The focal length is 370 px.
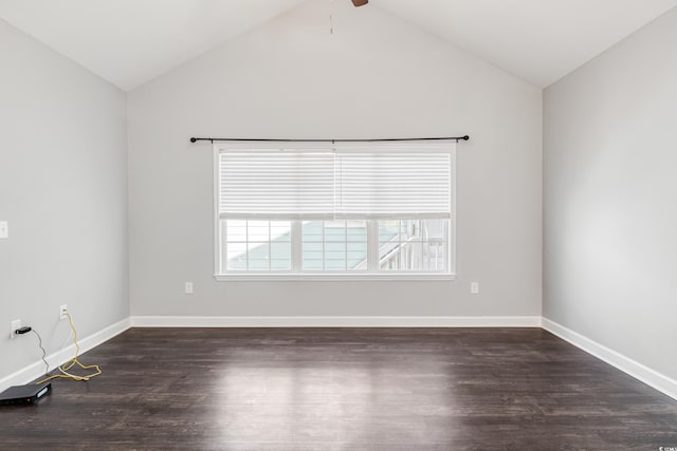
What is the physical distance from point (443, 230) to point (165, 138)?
3362 millimetres

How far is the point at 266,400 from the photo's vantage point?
2.49 meters

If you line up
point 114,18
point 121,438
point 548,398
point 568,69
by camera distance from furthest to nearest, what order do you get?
point 568,69
point 114,18
point 548,398
point 121,438

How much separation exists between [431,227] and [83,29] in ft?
12.5

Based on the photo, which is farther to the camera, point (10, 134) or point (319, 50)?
point (319, 50)

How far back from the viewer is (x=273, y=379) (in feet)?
9.23

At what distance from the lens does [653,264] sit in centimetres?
271

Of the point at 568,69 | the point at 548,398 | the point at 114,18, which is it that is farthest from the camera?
the point at 568,69

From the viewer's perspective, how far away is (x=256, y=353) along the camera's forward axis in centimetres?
338

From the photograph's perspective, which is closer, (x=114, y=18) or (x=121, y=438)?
(x=121, y=438)

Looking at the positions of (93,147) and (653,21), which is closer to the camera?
(653,21)

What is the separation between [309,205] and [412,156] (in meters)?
1.31

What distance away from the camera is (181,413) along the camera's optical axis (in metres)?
2.34

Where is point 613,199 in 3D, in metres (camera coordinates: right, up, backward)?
(2.34, 0.23, -3.12)

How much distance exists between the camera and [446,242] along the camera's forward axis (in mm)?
4246

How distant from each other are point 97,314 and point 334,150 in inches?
118

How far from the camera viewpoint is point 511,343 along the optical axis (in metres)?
3.64

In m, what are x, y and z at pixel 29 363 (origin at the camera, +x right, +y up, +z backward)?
(-2.44, -1.09, -2.88)

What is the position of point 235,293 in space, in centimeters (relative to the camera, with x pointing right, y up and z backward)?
(-119, -78, -422)

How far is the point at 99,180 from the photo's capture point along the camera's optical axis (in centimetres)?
369

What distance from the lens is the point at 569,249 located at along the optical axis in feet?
12.1

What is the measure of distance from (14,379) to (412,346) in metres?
3.24

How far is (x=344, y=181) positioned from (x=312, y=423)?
2.63 metres
